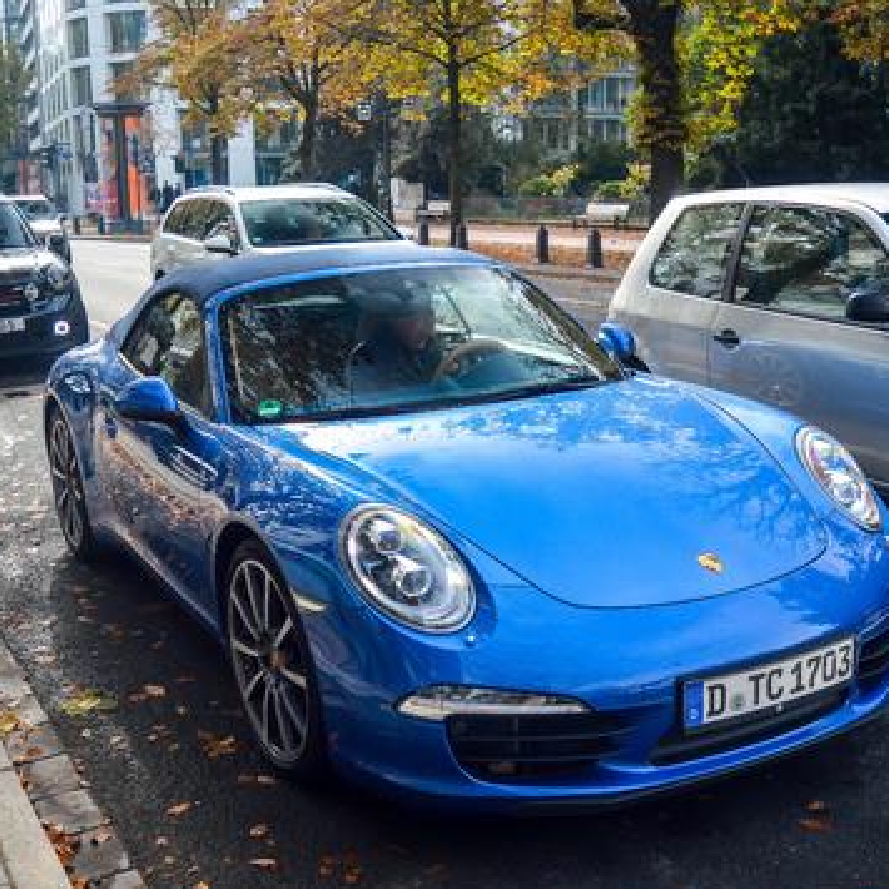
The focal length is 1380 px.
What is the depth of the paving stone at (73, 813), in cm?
410.9
